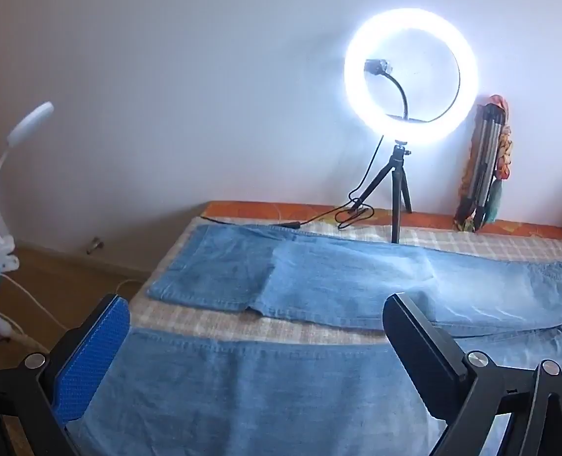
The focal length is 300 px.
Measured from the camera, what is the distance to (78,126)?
0.67 meters

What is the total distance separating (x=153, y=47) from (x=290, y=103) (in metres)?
0.34

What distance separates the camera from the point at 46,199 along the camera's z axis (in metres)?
0.82

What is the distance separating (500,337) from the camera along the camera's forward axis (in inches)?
13.87

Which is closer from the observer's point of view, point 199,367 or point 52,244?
point 199,367

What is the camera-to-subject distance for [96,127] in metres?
0.67

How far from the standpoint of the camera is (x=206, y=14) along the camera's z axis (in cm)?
51.0

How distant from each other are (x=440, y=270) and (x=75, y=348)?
1.822ft

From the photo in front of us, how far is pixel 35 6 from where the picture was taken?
47.0cm

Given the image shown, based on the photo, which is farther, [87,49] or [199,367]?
[87,49]

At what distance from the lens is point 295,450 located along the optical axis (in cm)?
25.3

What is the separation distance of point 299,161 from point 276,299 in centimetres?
33.8

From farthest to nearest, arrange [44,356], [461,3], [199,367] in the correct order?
[461,3] → [199,367] → [44,356]

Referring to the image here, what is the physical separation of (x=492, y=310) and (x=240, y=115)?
626 mm

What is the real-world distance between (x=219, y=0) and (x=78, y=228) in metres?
0.83

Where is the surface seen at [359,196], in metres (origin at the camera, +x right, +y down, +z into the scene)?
(0.183, -0.072, 0.689)

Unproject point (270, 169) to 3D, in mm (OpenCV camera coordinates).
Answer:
(-24, -132, 684)

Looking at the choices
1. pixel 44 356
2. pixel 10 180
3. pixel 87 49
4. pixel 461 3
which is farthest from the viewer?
pixel 10 180

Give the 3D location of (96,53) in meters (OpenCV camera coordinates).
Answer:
(-0.455, -0.430, 0.562)

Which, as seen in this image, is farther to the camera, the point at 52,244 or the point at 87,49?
the point at 52,244

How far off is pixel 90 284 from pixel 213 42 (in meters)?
0.87

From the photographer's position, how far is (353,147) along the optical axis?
633 mm

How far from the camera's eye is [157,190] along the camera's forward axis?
0.75m
